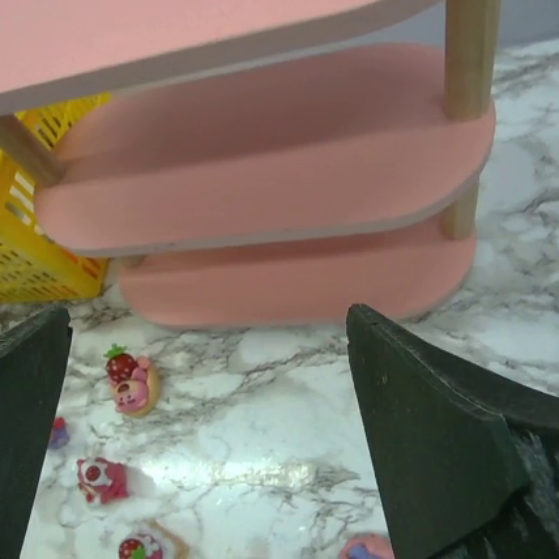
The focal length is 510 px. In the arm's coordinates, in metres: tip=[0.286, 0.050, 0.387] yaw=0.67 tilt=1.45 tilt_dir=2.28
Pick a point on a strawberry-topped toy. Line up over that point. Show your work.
Strawberry-topped toy: pixel (135, 379)
Spot straight below the gripper: (360, 489)
Gap right in the picture ≈ -0.212 m
Gap up in the picture ≈ 0.113 m
Picture right, in the arm's axes = (cos(yaw), sin(yaw)) = (cos(0.67), sin(0.67)) = (0.784, 0.621)
Picture up, in the arm's axes = (-sin(yaw), cos(yaw)) = (-0.621, 0.784)
Move = gap right × picture right + gap up × picture up = -0.212 × (0.784, 0.621) + 0.113 × (-0.621, 0.784) = (-0.236, -0.043) m
New position = tip + move = (0.286, 0.050) + (-0.236, -0.043) = (0.050, 0.007) m
Distance to move = √((-0.236)² + (-0.043)²) = 0.240 m
Already lined up (within 0.02 m)? 0.240 ≥ 0.02, so no
